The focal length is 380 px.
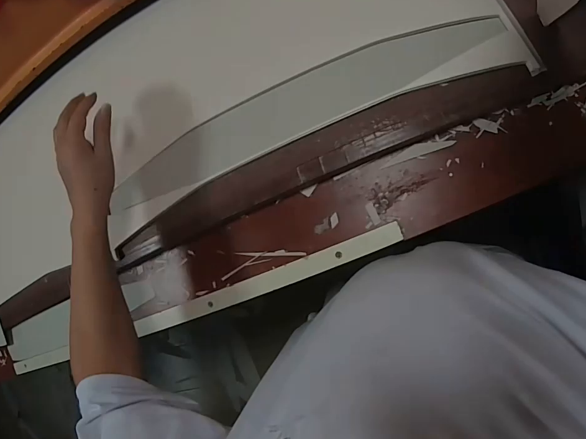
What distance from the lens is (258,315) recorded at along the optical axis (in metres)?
1.449

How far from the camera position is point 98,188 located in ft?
1.280

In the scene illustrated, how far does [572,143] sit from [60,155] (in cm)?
63.2

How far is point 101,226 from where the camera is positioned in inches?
15.54

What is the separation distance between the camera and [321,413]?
0.234 metres

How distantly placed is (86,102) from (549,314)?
20.45 inches

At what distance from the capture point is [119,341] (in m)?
0.365

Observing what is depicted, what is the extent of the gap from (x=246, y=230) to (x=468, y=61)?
345 mm

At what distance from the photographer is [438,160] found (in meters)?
0.429

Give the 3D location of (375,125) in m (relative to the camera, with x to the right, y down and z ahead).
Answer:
(0.093, -0.108, 0.423)

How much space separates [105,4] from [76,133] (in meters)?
0.237

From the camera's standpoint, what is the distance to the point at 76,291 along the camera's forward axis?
0.355 m

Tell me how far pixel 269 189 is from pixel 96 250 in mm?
216

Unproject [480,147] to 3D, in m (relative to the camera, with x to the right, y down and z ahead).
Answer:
(0.224, -0.088, 0.415)

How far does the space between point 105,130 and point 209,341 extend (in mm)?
1293

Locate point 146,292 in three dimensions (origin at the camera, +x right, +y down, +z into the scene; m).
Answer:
(-0.217, 0.106, 0.525)

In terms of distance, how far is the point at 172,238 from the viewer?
492 mm

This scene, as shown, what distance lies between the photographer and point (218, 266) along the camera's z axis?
1.629 ft
